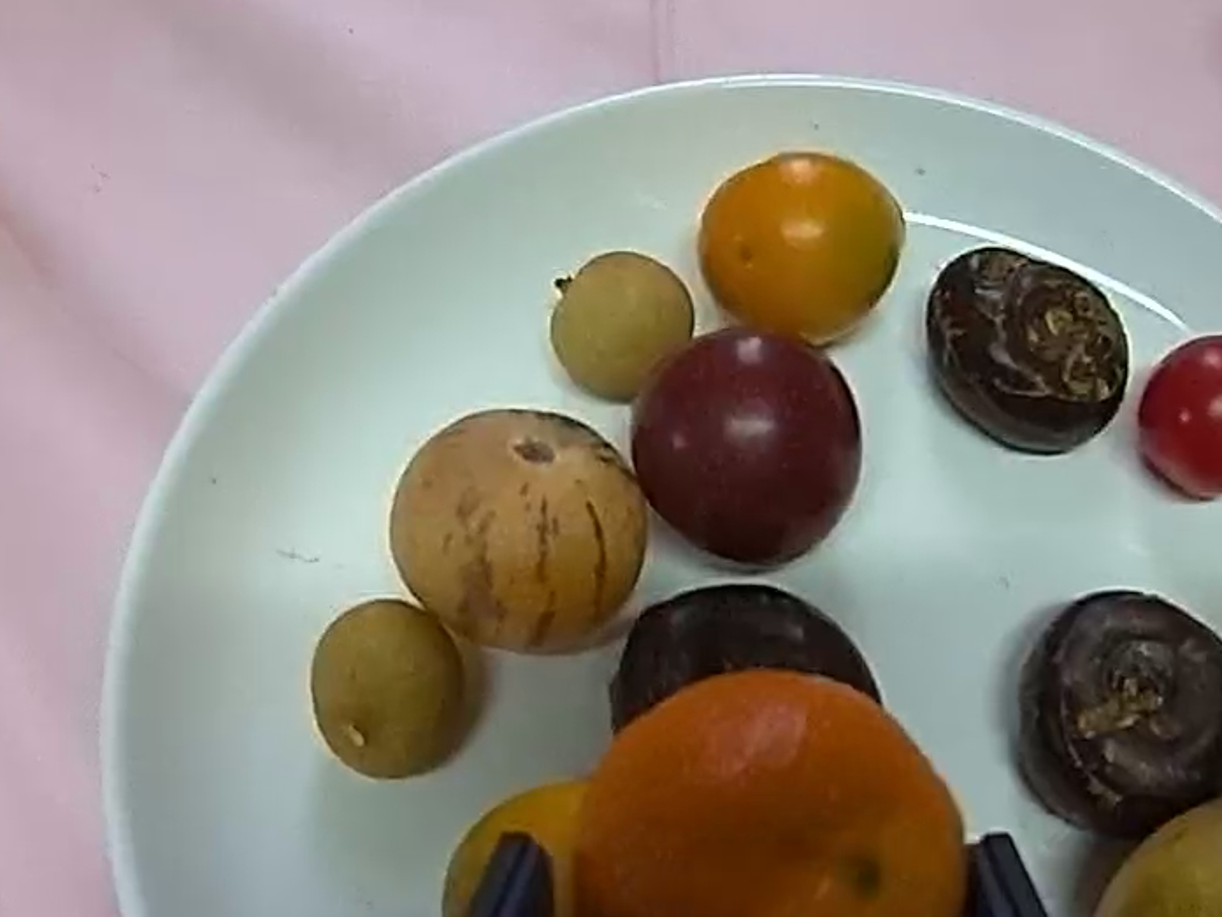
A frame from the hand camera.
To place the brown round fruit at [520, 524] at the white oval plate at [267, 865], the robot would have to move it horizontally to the left in the image.
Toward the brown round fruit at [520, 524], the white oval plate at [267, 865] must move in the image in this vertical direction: up.
